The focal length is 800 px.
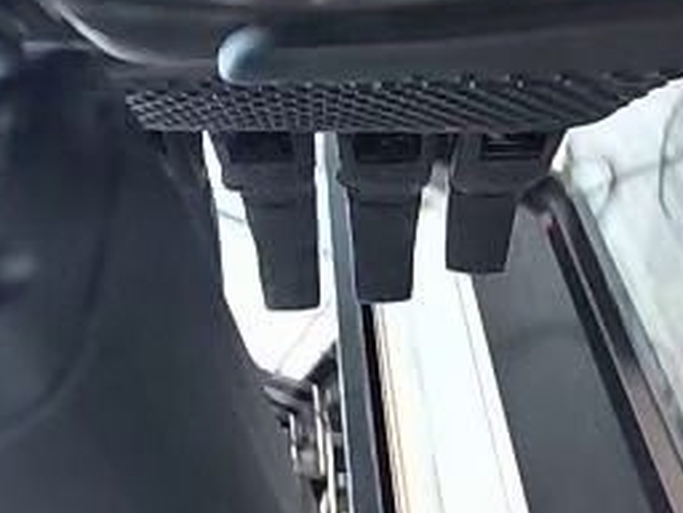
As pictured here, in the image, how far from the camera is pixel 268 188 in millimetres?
159

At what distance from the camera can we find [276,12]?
0.06 m

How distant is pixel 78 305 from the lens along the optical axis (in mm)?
70

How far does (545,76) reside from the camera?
71 millimetres

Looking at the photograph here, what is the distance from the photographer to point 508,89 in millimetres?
86

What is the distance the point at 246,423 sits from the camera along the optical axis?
0.08 meters

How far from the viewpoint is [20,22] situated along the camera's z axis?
0.06m

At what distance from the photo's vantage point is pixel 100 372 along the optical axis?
7.2 centimetres

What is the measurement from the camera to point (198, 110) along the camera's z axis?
0.358 feet
